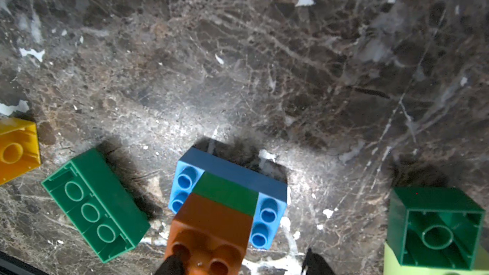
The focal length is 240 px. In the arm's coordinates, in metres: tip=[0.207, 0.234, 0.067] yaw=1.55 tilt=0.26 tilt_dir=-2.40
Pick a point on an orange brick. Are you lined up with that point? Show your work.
Orange brick: at (209, 232)
Spot straight below the gripper: (243, 263)
Gap right in the image ~ -0.014 m
Gap up in the image ~ 0.010 m
Image right, in the arm's axes = (cos(yaw), sin(yaw)) = (cos(1.55), sin(1.55)) = (0.021, 1.000)
Image up, in the arm's axes = (-sin(yaw), cos(yaw)) = (-1.000, 0.021)
Move = gap right * image right + gap up * image up = -0.014 * (0.021, 1.000) + 0.010 * (-1.000, 0.021) = (-0.010, -0.014) m
Goal = tip + move = (0.207, 0.234) + (-0.010, -0.014) = (0.197, 0.220) m
Length of the move = sqrt((-0.010)**2 + (-0.014)**2) = 0.017 m
Lined up (within 0.02 m)? 0.017 < 0.02, so yes
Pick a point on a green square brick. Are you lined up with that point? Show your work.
Green square brick: at (435, 229)
Spot straight below the gripper: (243, 263)
Gap right in the image ~ 0.090 m
Gap up in the image ~ -0.005 m (as if seen from straight overhead; perspective puts the point's pixel above the landing spot)
Image right, in the arm's axes = (cos(yaw), sin(yaw)) = (cos(1.55), sin(1.55)) = (0.021, 1.000)
Image up, in the arm's axes = (-sin(yaw), cos(yaw)) = (-1.000, 0.021)
Move = gap right * image right + gap up * image up = 0.090 * (0.021, 1.000) + (-0.005) * (-1.000, 0.021) = (0.007, 0.090) m
Goal = tip + move = (0.207, 0.234) + (0.007, 0.090) = (0.214, 0.324) m
Length of the move = sqrt(0.007**2 + 0.090**2) = 0.090 m
Lined up (within 0.02 m)? 0.090 >= 0.02, so no
